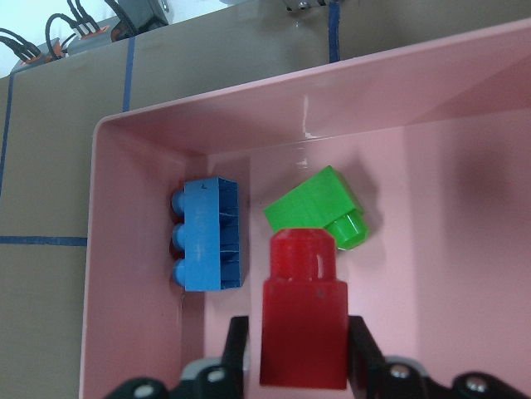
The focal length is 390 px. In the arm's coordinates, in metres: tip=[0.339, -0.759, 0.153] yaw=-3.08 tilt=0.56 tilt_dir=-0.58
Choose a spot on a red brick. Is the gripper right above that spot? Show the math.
Red brick: pixel (303, 307)
Spot straight below the gripper: (295, 338)
Offset right in the picture ≈ 0.013 m
Offset up in the picture ≈ 0.014 m
Picture right, in the arm's axes = (cos(yaw), sin(yaw)) = (cos(-3.08), sin(-3.08)) = (-0.998, -0.062)
Picture up, in the arm's axes = (-sin(yaw), cos(yaw)) = (0.062, -0.998)
Move = offset right × picture right + offset up × picture up = 0.013 × (-0.998, -0.062) + 0.014 × (0.062, -0.998) = (-0.012, -0.015) m
Target = tip + move = (0.339, -0.759) + (-0.012, -0.015) = (0.327, -0.774) m
Length of the move = √((-0.012)² + (-0.015)²) = 0.019 m
Lined up (within 0.02 m)? 0.019 < 0.02, so yes
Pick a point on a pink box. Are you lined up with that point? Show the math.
Pink box: pixel (399, 91)
Spot straight below the gripper: (295, 338)
Offset right in the picture ≈ 0.042 m
Offset up in the picture ≈ 0.139 m
Picture right, in the arm's axes = (cos(yaw), sin(yaw)) = (cos(-3.08), sin(-3.08)) = (-0.998, -0.062)
Picture up, in the arm's axes = (-sin(yaw), cos(yaw)) = (0.062, -0.998)
Move = offset right × picture right + offset up × picture up = 0.042 × (-0.998, -0.062) + 0.139 × (0.062, -0.998) = (-0.033, -0.141) m
Target = tip + move = (0.339, -0.759) + (-0.033, -0.141) = (0.306, -0.900) m
Length of the move = √((-0.033)² + (-0.141)²) = 0.145 m
Lined up (within 0.02 m)? 0.145 ≥ 0.02, so no
